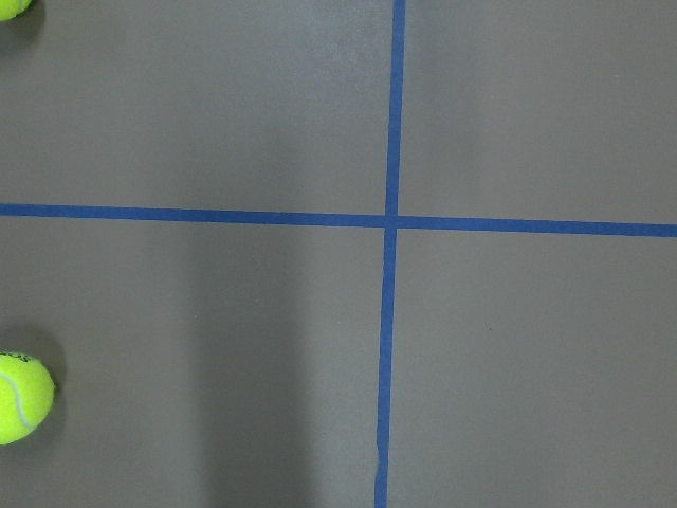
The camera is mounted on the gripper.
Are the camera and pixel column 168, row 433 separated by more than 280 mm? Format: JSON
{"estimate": true}

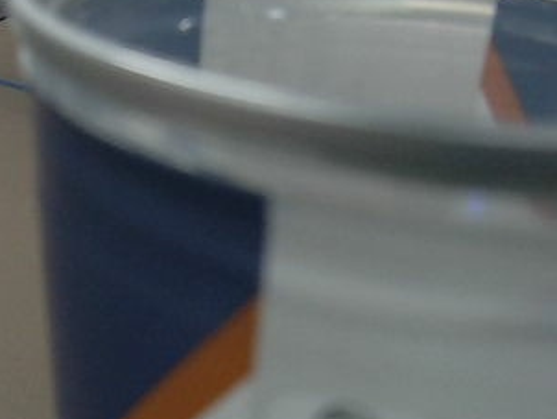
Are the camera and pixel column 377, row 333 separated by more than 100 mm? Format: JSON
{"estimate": false}

